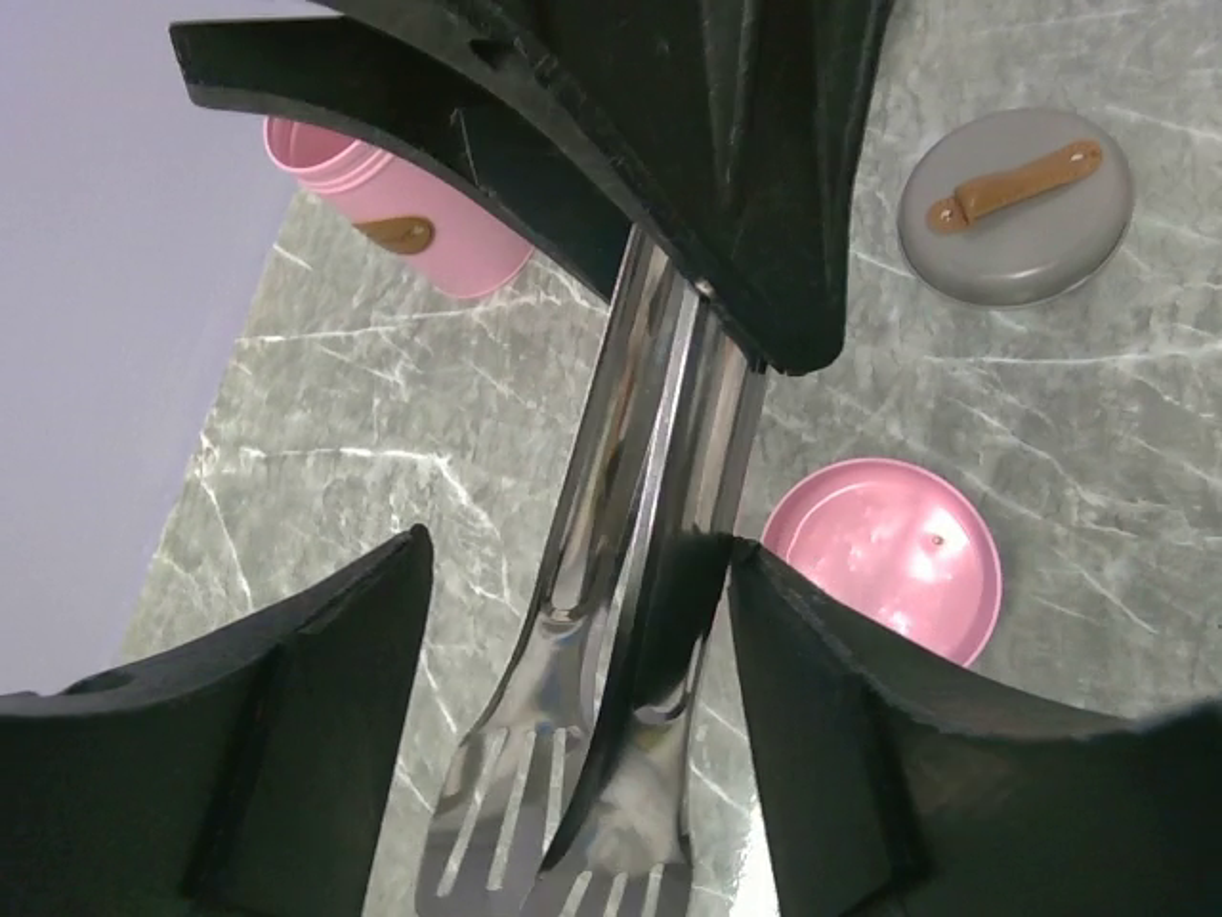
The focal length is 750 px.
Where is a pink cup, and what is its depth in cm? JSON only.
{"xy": [405, 209], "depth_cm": 44.7}
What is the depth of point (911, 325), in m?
0.406
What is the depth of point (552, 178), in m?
0.158
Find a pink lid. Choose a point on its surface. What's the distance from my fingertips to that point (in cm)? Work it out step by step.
Where the fingertips would meet: at (578, 552), depth ~ 14.9 cm
Pink lid: at (875, 530), depth ~ 37.1 cm
Ahead = object depth - fingertip depth = 37.1 - 14.9 = 22.2 cm
Right of the fingertips ~ 13.9 cm
Down from the fingertips ~ 1.6 cm
Total distance = sqrt(ahead**2 + right**2 + down**2) = sqrt(22.2**2 + 13.9**2 + 1.6**2) = 26.2 cm
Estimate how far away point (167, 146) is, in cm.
58.1
